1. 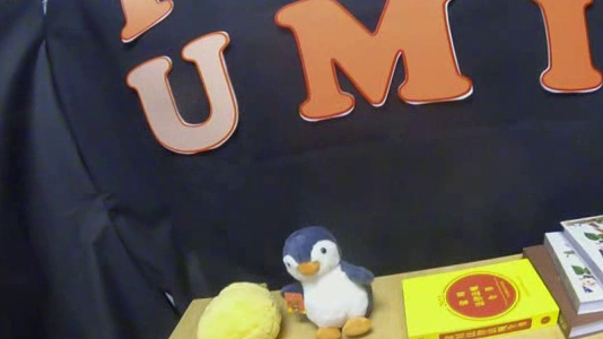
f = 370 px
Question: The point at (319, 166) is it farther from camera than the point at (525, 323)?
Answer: yes

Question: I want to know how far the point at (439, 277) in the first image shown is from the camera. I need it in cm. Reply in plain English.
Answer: The z-distance from the camera to the point at (439, 277) in the first image shown is 64.8 centimetres.

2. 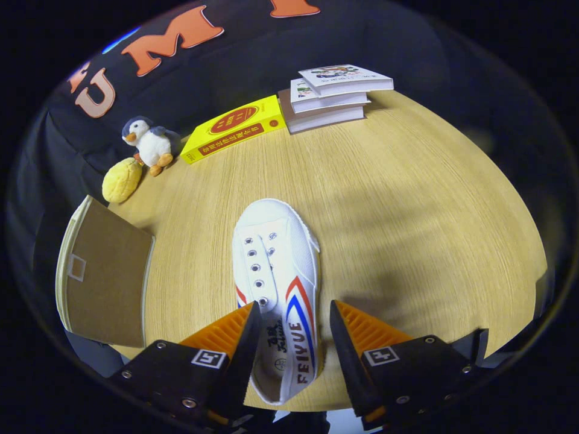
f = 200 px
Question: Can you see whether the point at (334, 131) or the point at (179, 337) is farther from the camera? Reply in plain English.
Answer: Between the point at (334, 131) and the point at (179, 337), the object deeper in the scene is the point at (334, 131).

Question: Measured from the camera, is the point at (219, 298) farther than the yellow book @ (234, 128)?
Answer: no

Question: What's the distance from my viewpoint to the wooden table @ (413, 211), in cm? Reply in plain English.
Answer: Along the camera's viewing axis, the wooden table @ (413, 211) is 20.3 centimetres out.

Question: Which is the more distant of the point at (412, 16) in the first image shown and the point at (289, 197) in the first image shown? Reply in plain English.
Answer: Between the point at (412, 16) in the first image shown and the point at (289, 197) in the first image shown, the greater distance from the camera belongs to the point at (289, 197) in the first image shown.

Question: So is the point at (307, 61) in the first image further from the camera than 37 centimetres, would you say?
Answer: yes

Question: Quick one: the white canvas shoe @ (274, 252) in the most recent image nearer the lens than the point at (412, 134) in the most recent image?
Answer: yes

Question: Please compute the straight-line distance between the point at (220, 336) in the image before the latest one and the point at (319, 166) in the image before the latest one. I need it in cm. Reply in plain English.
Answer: The direct distance between the point at (220, 336) in the image before the latest one and the point at (319, 166) in the image before the latest one works out to 45.8 centimetres.

